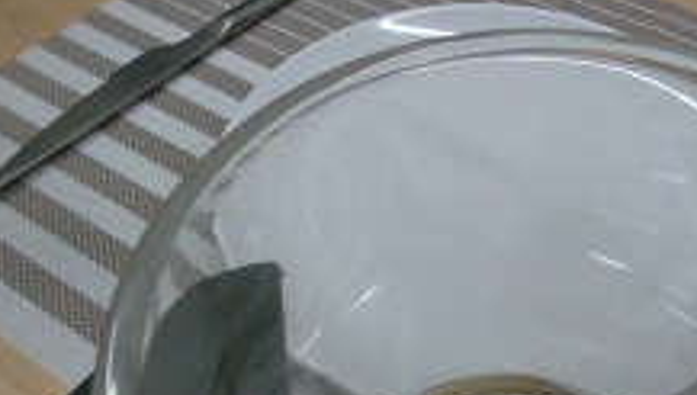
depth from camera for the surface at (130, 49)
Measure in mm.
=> about 335 mm
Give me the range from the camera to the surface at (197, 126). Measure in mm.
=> about 298 mm
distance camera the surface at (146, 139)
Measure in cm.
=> about 29.5 cm
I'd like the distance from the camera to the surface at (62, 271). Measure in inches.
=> about 10.0 in
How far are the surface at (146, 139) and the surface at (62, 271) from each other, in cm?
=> about 6.5 cm
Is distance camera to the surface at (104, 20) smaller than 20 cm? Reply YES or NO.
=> NO
